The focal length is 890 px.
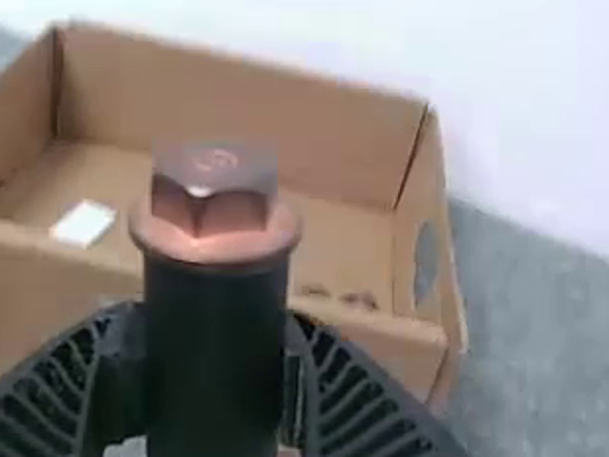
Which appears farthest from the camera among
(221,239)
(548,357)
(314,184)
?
(314,184)

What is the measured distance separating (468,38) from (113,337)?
15.07 inches

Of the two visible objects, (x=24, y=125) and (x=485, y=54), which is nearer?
(x=24, y=125)

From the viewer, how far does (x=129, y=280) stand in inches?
10.87

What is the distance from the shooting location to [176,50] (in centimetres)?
43.0

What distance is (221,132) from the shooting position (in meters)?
0.450

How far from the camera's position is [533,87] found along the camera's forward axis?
0.463 metres

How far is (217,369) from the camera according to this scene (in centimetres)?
11.4

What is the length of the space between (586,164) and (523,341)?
0.393 ft

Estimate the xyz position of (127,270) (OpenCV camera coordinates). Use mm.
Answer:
(-55, 13, 275)

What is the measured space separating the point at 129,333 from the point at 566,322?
33.8 cm

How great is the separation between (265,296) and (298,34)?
15.76 inches

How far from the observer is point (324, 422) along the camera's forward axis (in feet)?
0.341

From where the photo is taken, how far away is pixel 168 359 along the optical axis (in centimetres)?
11.4

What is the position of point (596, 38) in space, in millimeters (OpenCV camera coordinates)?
(144, -94, 442)

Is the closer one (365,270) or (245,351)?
(245,351)

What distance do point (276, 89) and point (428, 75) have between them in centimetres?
9.2

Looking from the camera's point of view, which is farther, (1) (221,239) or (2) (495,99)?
(2) (495,99)

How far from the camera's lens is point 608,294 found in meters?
0.450

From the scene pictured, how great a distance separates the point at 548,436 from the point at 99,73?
10.43 inches

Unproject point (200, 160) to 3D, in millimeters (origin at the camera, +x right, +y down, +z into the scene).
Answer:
(-13, -8, 109)

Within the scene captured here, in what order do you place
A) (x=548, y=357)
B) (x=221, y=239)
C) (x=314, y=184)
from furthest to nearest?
(x=314, y=184) → (x=548, y=357) → (x=221, y=239)

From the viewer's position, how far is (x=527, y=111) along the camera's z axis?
470 millimetres
